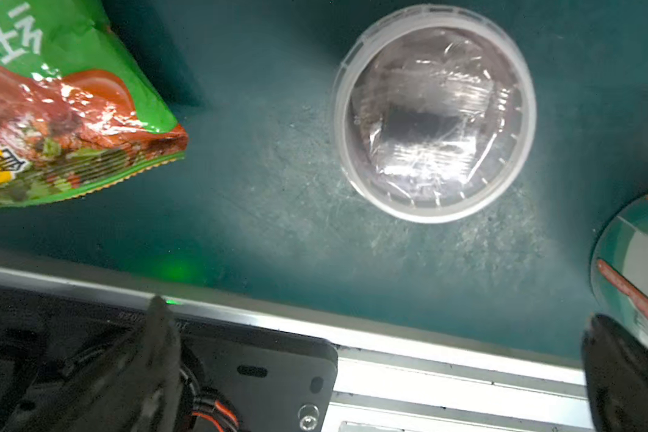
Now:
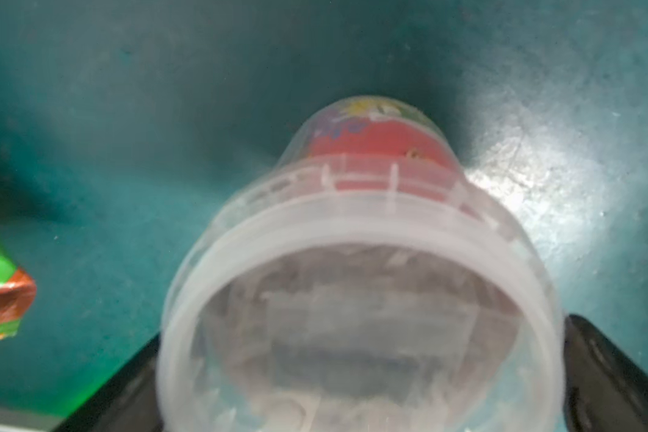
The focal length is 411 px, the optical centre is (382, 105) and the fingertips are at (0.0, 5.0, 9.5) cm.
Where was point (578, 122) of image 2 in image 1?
[537, 42]
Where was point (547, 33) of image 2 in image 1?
out of view
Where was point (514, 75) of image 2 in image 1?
[499, 9]
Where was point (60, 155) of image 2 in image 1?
[202, 60]
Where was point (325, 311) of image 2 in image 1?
[416, 81]
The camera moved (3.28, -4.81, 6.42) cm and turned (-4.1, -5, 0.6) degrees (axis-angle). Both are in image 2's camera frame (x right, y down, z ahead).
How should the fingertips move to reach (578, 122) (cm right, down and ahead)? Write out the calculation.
In image 1: (537, 42)
Lens distortion: small
Corrected for the turn = (537, 42) rotated by (4.1, 5, -0.6) degrees = (581, 7)
Disparity in y = 7 − 122 = -115 px
Pixels from centre = 7 − 105 = -98 px
Depth = (focal length × move down − pixels from centre × move ahead) / disparity = (411 × (-4.81) − (-98) × 6.42) / (-115) = (-1976.91 − (-629.16)) / (-115) = -1347.75 / (-115) = 11.7 cm
Right of the camera = (x − centre x) × depth / focal length = (578 − 382) × 11.7 / 411 = 5.6 cm
Down from the camera = (y − centre y) × depth / focal length = (122 − 105) × 11.7 / 411 = 0.5 cm
From the fingertips = (right, down, depth) − fingertips = (5.6, 0.5, 11.7) − (0.0, 5.0, 9.5) = (5.6, -4.5, 2.2) cm
Is that point where the fingertips would close? no
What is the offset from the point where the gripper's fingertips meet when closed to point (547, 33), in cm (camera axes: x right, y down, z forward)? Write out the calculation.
In image 1: out of view, so can't triangulate
Depth ≈ 11.5 cm
Right of the camera = (x − centre x) × depth / focal length = (547 − 382) × 11.5 / 411 = 4.6 cm
Down from the camera = (y − centre y) × depth / focal length = (33 − 105) × 11.5 / 411 = -2.0 cm
From the fingertips = (right, down, depth) − fingertips = (4.6, -2.0, 11.5) − (0.0, 5.0, 9.5) = (4.6, -7.0, 2.0) cm
Is that point where the fingertips would close? no
